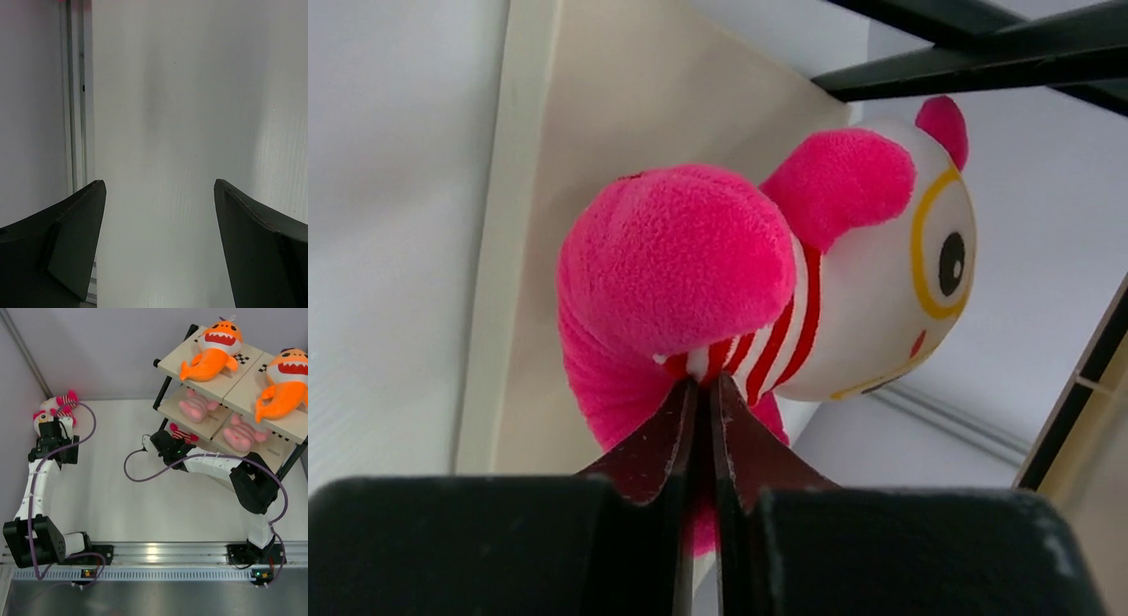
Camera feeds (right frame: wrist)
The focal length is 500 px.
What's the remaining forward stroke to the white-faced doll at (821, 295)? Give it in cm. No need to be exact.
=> ~3 cm
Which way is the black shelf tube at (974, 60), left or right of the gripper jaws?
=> right
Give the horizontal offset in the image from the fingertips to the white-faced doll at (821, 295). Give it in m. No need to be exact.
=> right 0.04 m
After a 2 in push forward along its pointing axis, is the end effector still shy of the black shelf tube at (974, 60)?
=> yes
